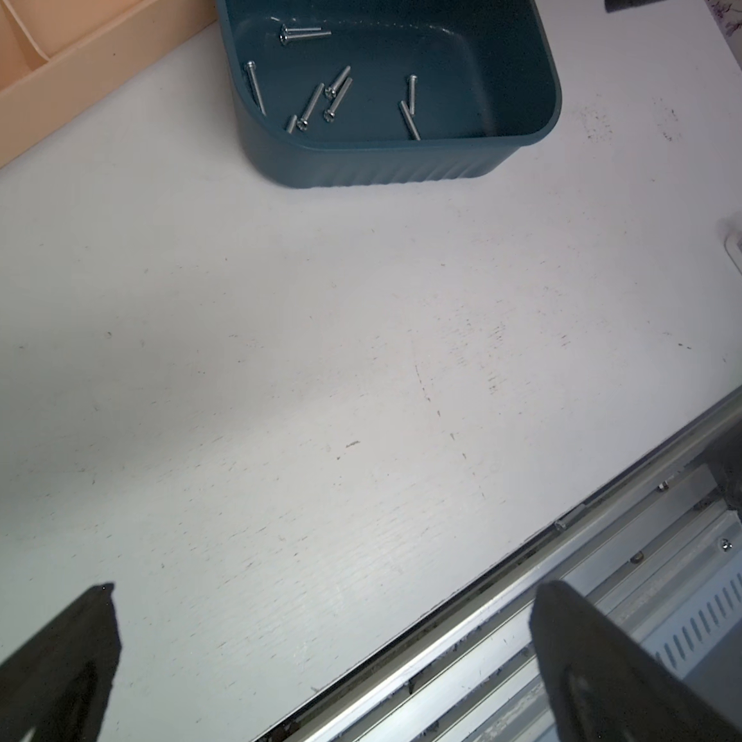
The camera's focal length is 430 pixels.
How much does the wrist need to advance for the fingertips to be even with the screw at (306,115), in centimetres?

31.0

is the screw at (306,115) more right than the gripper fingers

No

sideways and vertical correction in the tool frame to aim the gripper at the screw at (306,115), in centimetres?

left 1.9 / up 9.4

